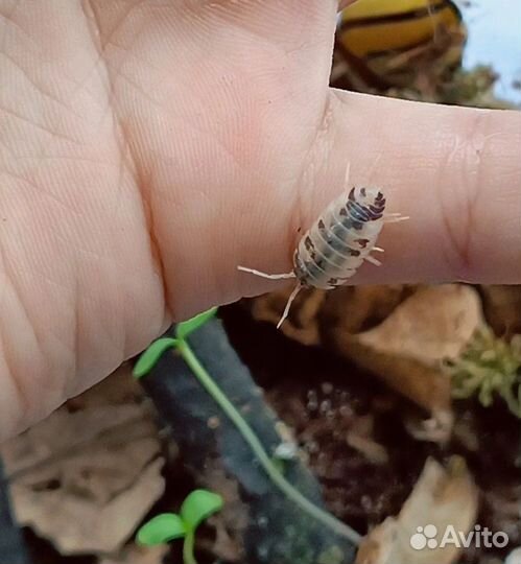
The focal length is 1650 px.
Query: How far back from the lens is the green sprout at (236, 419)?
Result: About 21.7 centimetres.
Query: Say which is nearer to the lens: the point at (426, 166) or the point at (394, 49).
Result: The point at (426, 166).
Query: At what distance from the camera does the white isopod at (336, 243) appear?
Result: About 17.8 centimetres.
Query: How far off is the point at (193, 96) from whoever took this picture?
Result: About 18.4 centimetres.
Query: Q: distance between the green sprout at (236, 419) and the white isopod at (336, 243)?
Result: About 4.6 centimetres.
